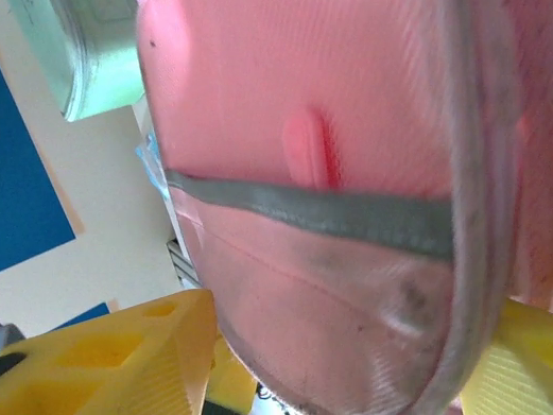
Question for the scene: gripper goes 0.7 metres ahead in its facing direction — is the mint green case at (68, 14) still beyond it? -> No.
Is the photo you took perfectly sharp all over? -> No, the image is rather soft and grainy, with blurry areas.
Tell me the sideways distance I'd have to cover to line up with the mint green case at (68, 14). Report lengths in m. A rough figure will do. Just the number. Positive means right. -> -0.23
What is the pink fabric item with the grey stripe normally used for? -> It looks like a zip-up pouch or bag, which is normally used for holding and carrying small items.
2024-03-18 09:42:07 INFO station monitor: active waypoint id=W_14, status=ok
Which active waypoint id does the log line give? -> The log line gives the active waypoint id as W_14.
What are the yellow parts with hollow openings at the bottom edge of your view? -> They are the fingers of your gripper.
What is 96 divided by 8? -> 96 divided by 8 is 12.
